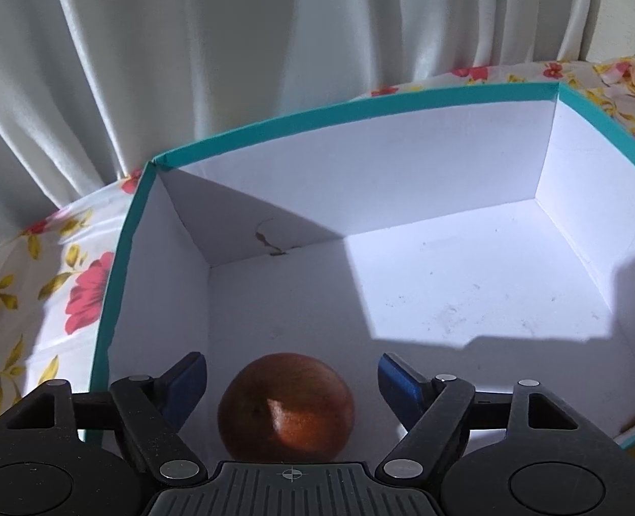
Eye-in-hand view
From where the picture was taken, the teal-rimmed box seen at (341,110) is about 8.4 inches away.
Out of the reddish-brown fruit seen at (286,407) and pixel (3,161), the one further from the camera is pixel (3,161).
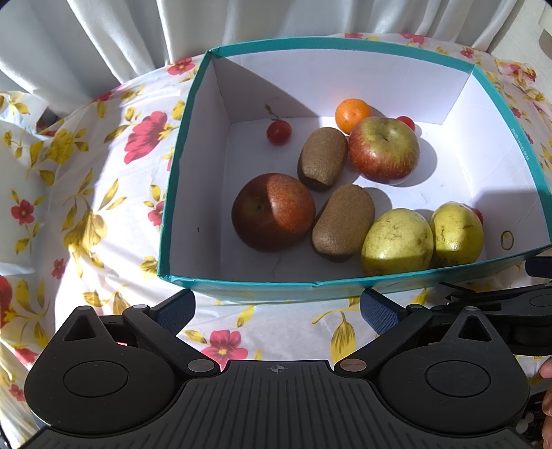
From where the picture was taken, pixel (489,282) is about 7.8 inches away.
Out of pixel (397,126) and the tangerine seen at (352,114), the one further from the camera is the tangerine seen at (352,114).
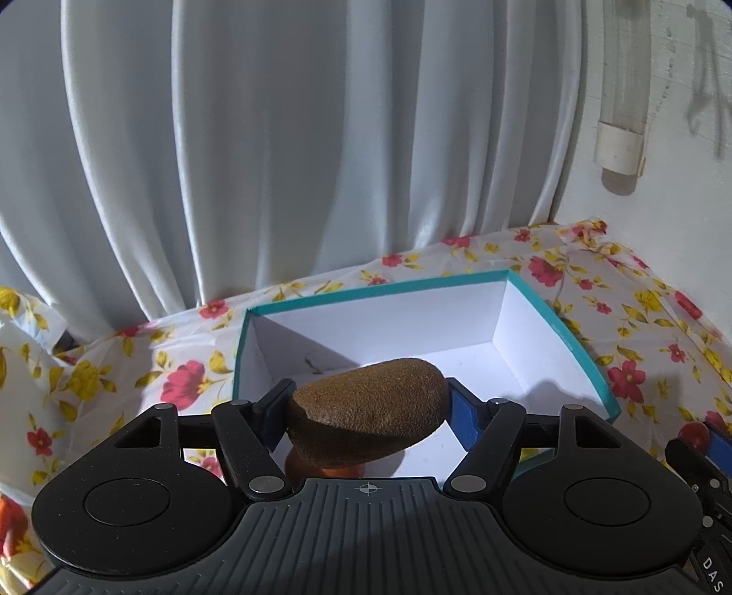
From where the picture was taken, the white curtain seen at (275,160) is about 16.4 inches away.
Out of the teal box seen at (567,339) and pixel (115,215), the one further from the camera is pixel (115,215).
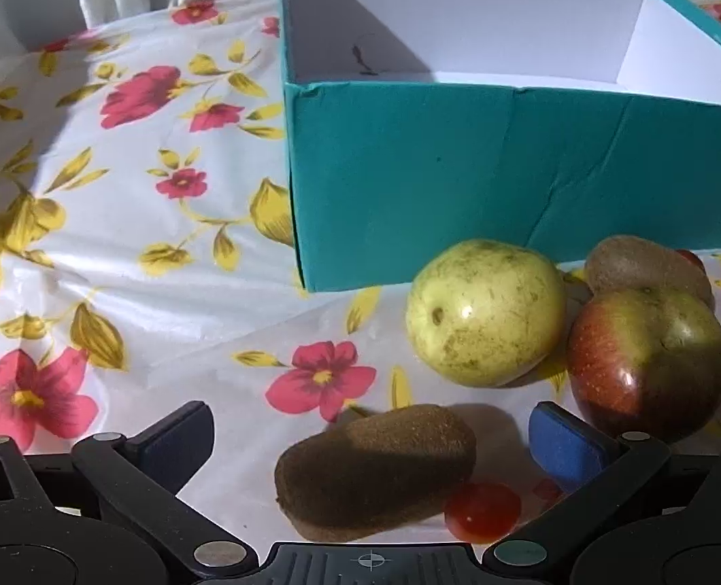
From where the picture was taken, the kiwi seen at (375,481) is about 5.9 inches away.
Out of pixel (54,148) and pixel (369,308), the one further from the camera is pixel (54,148).
